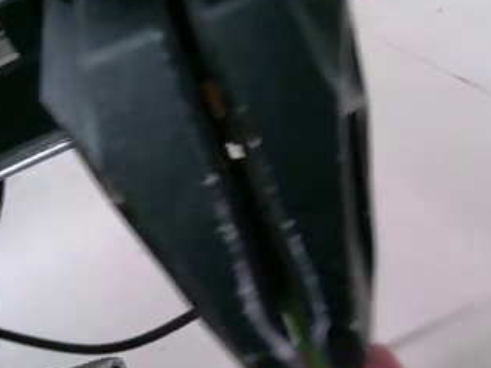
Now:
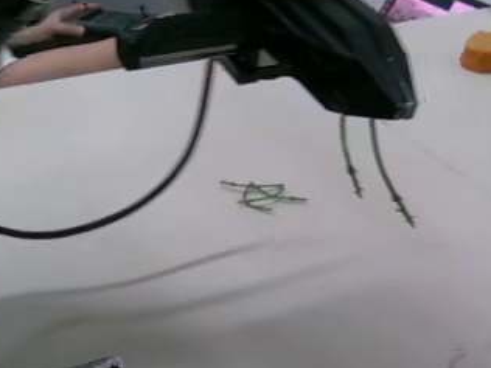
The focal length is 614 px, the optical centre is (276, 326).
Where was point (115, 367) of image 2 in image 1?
on the gripper
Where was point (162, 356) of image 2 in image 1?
out of view
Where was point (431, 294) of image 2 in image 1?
out of view
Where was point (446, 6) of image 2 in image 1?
out of view
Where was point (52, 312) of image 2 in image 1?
out of view
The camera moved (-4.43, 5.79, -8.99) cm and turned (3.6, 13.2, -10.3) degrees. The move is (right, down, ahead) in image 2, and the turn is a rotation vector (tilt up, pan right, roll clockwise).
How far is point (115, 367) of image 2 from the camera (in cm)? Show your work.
Same point in image 1: it moves with the camera, so can't triangulate
Depth by eye: about 10.0 cm
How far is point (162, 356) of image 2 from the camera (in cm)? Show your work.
Same point in image 1: out of view, so can't triangulate
Depth by eye: about 34.7 cm
